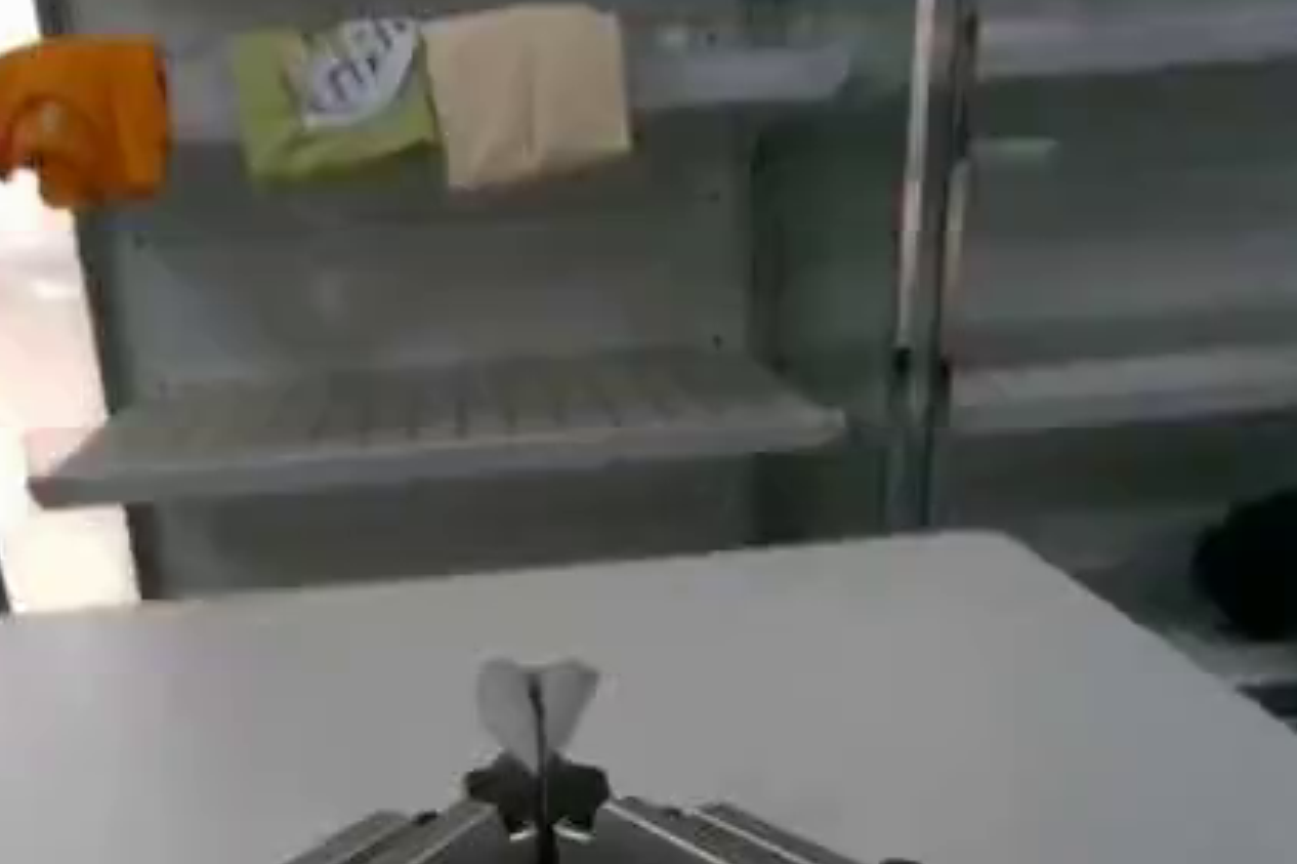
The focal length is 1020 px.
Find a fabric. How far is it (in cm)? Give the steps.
Pixel: (530, 66)
Edge pixels: (437, 107), (625, 78)
Apparent span = √((625 - 437)² + (107 - 78)²) = 190 px
Real span ≈ 18.7 cm
Depth = focal length × real span / apparent span = 1020 × 18.7 / 190 = 100.4 cm
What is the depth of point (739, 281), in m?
1.431
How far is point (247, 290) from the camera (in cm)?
141.7
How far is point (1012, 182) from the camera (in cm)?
140.2
